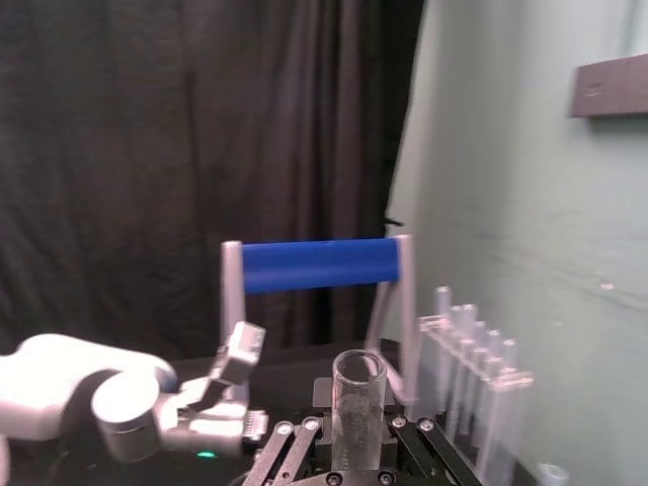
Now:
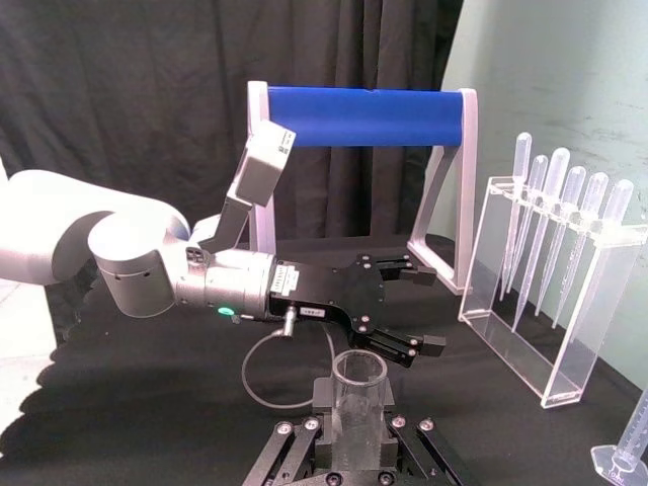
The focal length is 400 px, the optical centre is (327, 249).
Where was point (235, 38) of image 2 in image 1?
[209, 160]
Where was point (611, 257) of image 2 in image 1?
[508, 397]
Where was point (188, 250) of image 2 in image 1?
[179, 410]
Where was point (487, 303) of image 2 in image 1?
[429, 416]
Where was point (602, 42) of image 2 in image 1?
[512, 179]
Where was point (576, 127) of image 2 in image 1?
[501, 241]
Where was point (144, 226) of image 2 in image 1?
[140, 387]
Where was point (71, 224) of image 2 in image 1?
[76, 386]
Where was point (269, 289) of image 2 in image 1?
[243, 435]
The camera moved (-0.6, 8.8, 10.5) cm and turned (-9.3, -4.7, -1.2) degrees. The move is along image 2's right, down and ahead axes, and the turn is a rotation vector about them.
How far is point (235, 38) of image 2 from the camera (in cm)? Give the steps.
In image 1: (209, 160)
Lens distortion: small
Corrected for the turn = (209, 160) rotated by (9.3, 4.7, 1.2) degrees = (242, 89)
Shift in y = 89 - 38 = 51 px
Pixels from centre = 89 - 249 = -160 px
Depth = (focal length · move down - pixels from centre · move ahead) / shift = (400 · 8.8 - (-160) · 10.5) / 51 = (3520 - (-1680)) / 51 = 5200 / 51 = 102.0 cm
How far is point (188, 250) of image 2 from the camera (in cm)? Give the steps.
In image 1: (179, 410)
Lens distortion: small
Corrected for the turn = (179, 410) rotated by (9.3, 4.7, 1.2) degrees = (219, 333)
Shift in y = 333 - 250 = 83 px
Pixels from centre = 333 - 249 = 84 px
Depth = (focal length · move down - pixels from centre · move ahead) / shift = (400 · 8.8 - 84 · 10.5) / 83 = (3520 - 882) / 83 = 2638 / 83 = 31.8 cm
